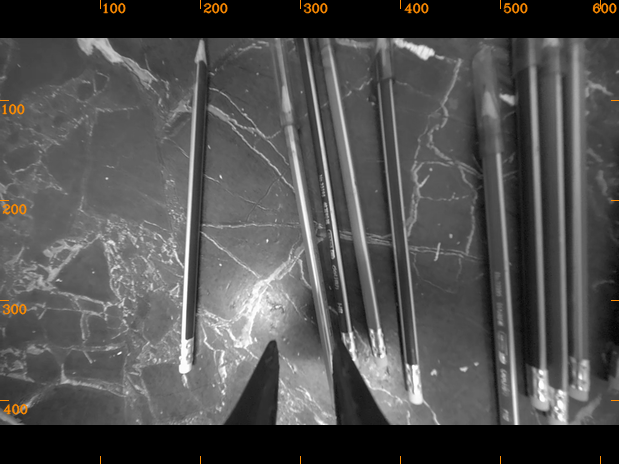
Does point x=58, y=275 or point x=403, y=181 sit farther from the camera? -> point x=58, y=275
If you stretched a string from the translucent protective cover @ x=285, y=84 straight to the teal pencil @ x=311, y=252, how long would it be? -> 0.086 metres
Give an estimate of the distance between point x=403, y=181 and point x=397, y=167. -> 0.010 metres
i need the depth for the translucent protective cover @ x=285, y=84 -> 0.117 metres
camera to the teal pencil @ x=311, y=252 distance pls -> 0.119 metres
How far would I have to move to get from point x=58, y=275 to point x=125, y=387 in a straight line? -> 0.083 metres
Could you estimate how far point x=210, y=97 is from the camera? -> 0.129 metres
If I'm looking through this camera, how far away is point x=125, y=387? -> 0.141 metres
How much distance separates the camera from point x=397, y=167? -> 0.111 metres
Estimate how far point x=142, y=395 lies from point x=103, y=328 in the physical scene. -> 0.048 metres
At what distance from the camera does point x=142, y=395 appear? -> 0.140 metres
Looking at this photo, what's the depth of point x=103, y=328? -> 0.143 metres
